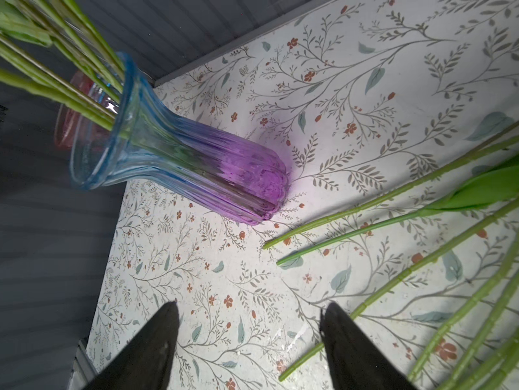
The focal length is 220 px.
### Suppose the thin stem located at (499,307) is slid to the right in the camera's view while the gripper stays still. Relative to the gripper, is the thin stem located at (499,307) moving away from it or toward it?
away from it

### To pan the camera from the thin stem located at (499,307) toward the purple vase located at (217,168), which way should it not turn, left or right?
right

